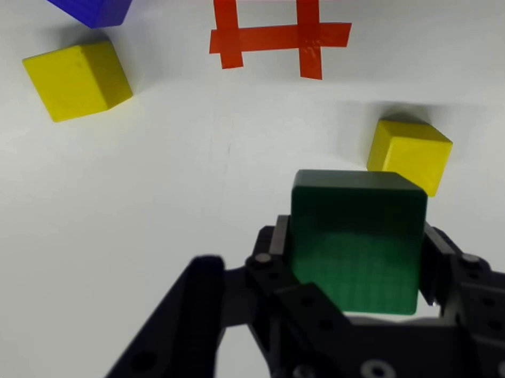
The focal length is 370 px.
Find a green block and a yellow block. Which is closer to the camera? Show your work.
Green block: at (358, 209), depth: about 14.1 cm
Yellow block: at (76, 73), depth: about 27.5 cm
Comparison: 14.1 < 27.5
Closer to the camera: green block
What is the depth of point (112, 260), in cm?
41.8
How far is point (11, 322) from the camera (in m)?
0.474
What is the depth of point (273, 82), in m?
0.321
